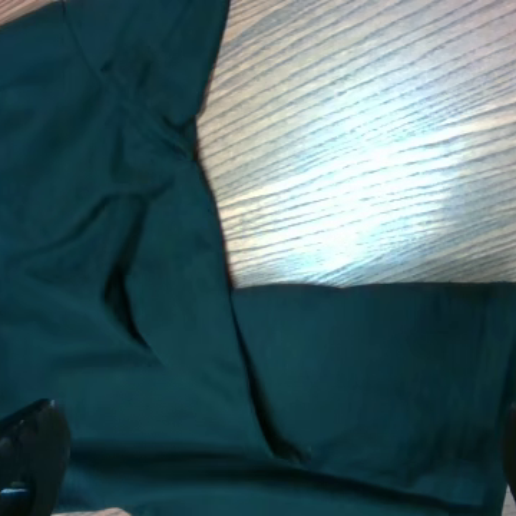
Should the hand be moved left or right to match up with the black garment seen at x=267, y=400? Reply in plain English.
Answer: Going by the photo, left.
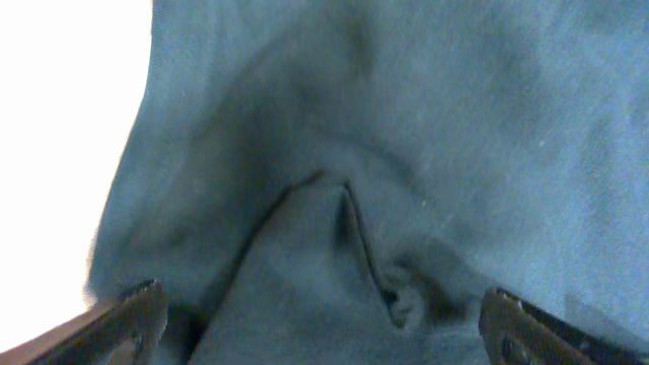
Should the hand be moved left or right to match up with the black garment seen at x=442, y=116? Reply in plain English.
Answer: Going by the photo, right.
